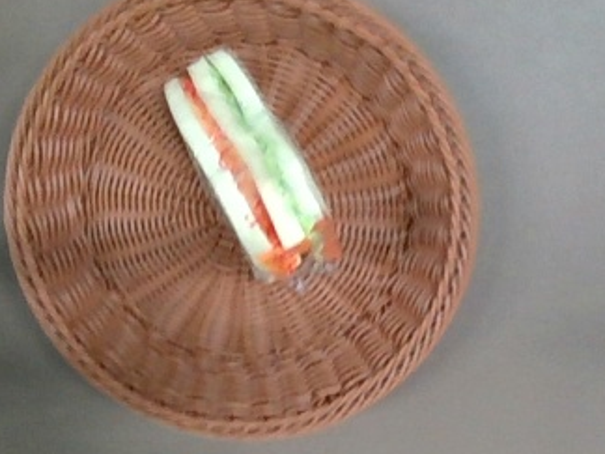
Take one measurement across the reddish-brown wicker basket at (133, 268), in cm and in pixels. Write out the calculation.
Physical size ~ 28.8 cm
Edge pixels: (31, 97), (455, 309)
Size in the image = sqrt((455 - 31)**2 + (309 - 97)**2) = 474 px
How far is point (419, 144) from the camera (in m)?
0.451
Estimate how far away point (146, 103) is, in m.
0.467
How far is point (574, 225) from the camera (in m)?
0.497
